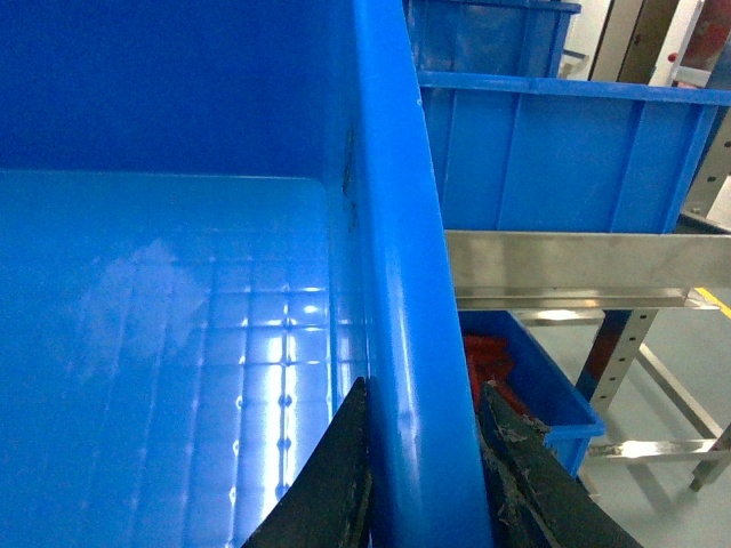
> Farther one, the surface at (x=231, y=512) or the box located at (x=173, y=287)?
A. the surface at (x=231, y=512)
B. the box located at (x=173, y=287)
B
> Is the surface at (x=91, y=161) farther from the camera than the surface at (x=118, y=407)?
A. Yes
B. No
A
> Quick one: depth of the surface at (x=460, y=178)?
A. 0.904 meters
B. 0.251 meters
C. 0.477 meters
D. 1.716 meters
C
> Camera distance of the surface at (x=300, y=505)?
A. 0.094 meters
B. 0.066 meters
B
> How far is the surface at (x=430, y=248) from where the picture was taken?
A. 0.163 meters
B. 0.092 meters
B
